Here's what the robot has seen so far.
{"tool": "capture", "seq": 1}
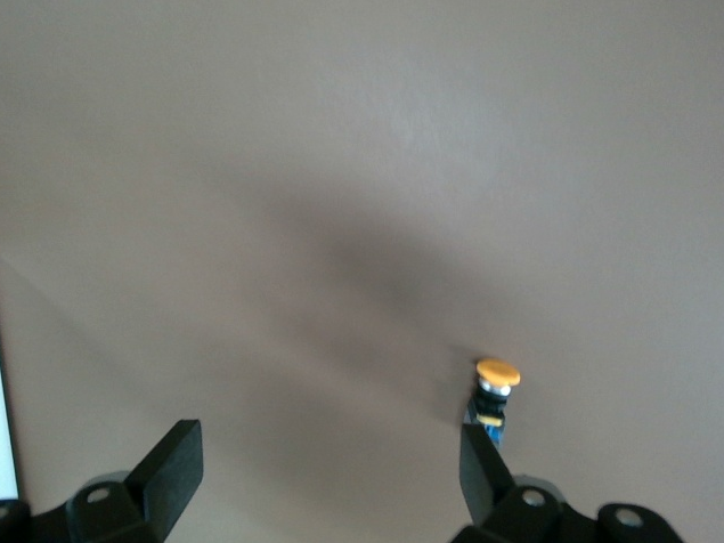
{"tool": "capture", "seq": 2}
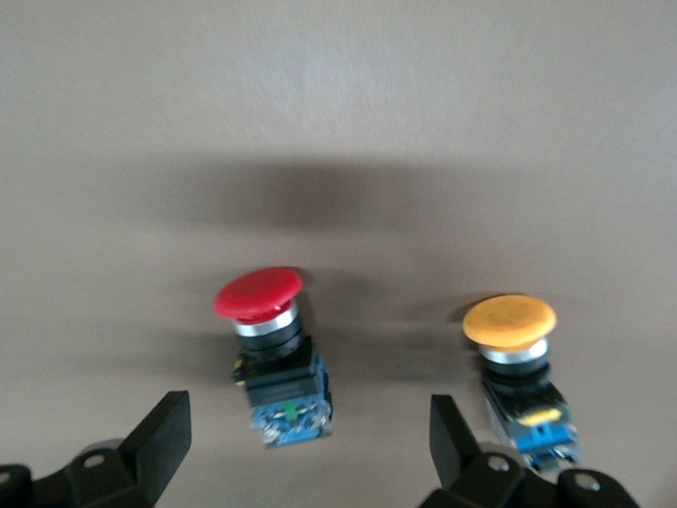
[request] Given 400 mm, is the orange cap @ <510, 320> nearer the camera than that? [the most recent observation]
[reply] Yes
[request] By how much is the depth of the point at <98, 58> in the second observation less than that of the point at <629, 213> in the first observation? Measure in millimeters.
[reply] 204
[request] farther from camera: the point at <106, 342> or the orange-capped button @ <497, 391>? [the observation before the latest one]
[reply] point at <106, 342>
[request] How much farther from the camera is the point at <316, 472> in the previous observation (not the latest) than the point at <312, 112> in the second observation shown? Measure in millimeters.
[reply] 284
